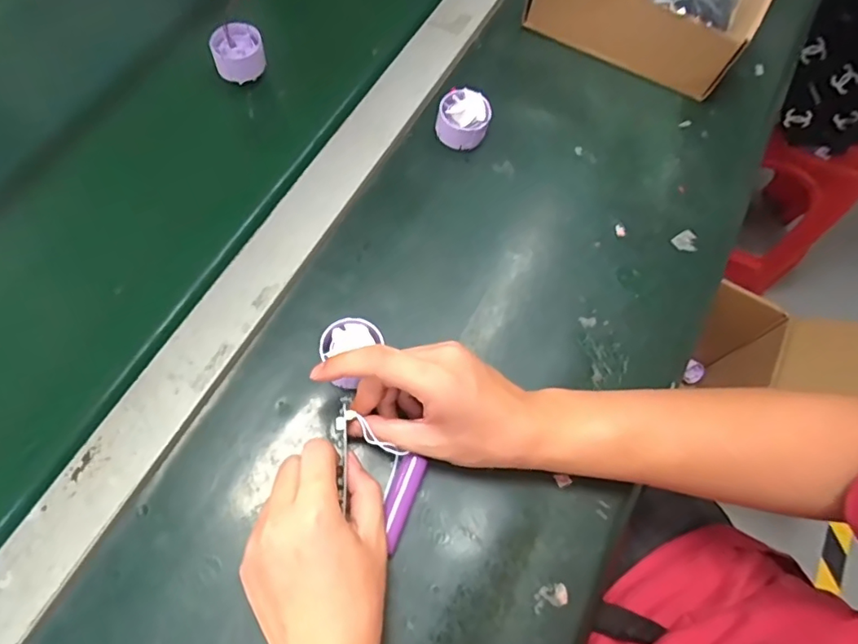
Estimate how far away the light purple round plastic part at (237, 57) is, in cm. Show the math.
Opposite edges: (239, 21), (239, 85)
True size ≈ 6.0 cm
Apparent size = 85 − 21 = 64 px
Focal length ≈ 550 px
Depth = focal length × true size ÷ apparent size = 550 × 6.0 ÷ 64 = 51.6 cm
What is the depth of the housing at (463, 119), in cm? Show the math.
Opposite edges: (464, 87), (464, 151)
True size ≈ 5.9 cm
Apparent size = 151 − 87 = 64 px
Depth = focal length × true size ÷ apparent size = 550 × 5.9 ÷ 64 = 50.7 cm
